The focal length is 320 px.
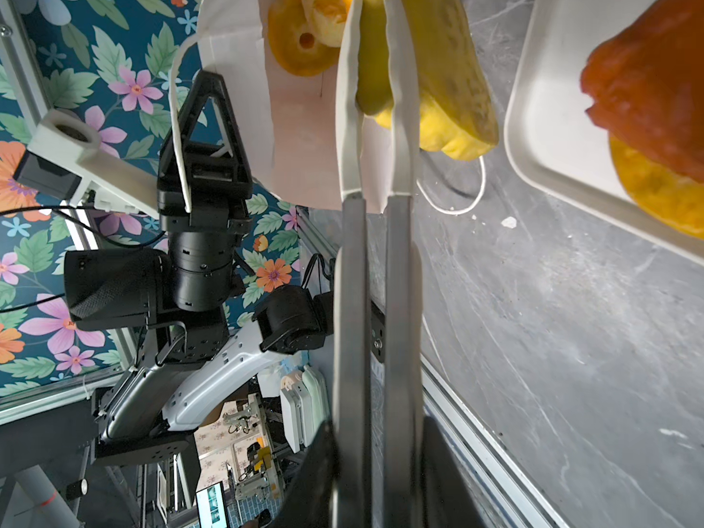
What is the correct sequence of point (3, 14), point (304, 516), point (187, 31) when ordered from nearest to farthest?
point (304, 516) < point (3, 14) < point (187, 31)

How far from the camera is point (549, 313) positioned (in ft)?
0.739

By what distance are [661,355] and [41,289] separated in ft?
2.831

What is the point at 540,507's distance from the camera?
0.888 feet

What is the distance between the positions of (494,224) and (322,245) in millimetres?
428

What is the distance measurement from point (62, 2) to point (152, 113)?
0.524 feet

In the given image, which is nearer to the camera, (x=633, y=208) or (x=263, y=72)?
(x=633, y=208)

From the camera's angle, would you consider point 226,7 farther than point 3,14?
No

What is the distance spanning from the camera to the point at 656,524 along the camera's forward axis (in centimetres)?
19.0

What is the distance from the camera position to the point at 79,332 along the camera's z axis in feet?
2.253

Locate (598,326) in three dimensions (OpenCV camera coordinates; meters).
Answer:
(0.156, 0.037, 0.196)

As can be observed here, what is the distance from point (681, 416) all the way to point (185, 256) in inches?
14.01

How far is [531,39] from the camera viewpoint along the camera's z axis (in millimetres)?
184

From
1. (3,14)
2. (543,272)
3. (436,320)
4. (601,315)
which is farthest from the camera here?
(3,14)

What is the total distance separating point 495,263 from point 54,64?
67.9 cm

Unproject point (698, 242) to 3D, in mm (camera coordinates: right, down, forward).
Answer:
(161, -9, 139)

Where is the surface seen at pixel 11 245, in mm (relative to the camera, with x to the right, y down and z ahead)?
(-565, -31, 584)

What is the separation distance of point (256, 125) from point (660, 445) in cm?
34.3

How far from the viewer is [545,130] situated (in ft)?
0.643

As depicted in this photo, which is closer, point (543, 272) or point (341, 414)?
point (341, 414)

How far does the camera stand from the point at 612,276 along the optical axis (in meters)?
0.182

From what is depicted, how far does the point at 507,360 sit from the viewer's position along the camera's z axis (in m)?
0.272

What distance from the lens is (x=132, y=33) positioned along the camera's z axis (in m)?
0.527
